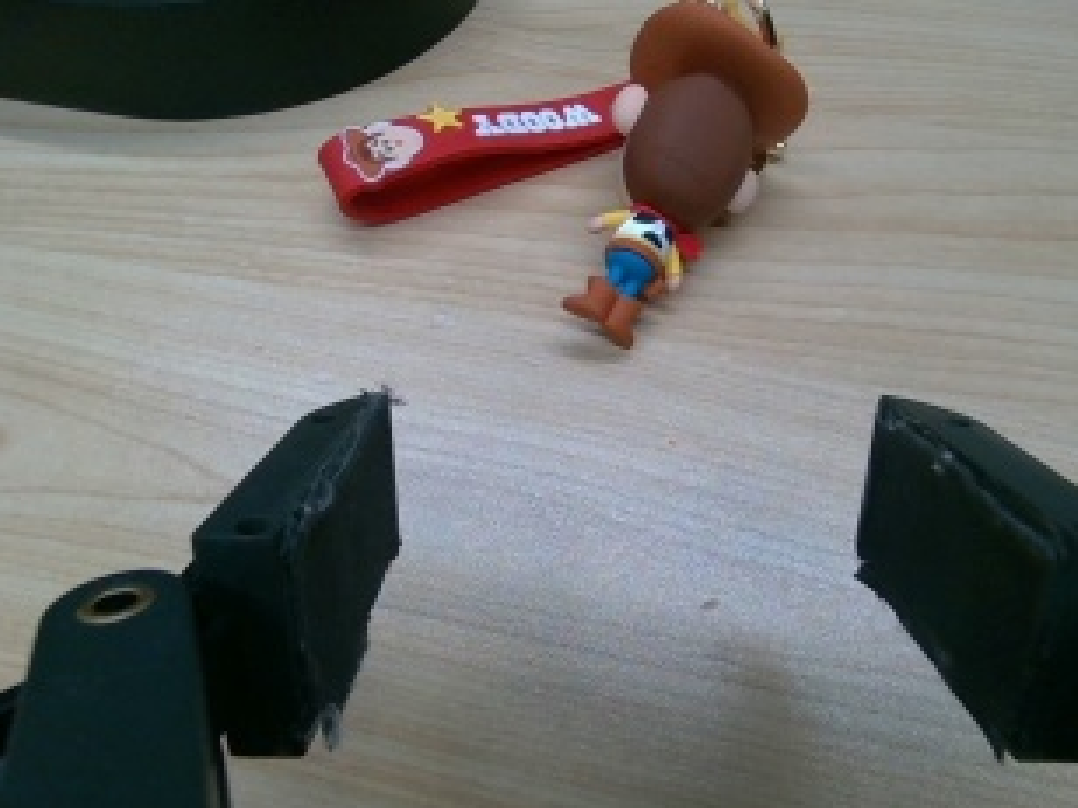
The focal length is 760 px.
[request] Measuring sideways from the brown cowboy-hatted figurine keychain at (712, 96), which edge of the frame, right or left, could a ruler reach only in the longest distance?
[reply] Left
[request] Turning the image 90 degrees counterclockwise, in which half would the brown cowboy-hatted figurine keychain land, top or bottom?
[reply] Top
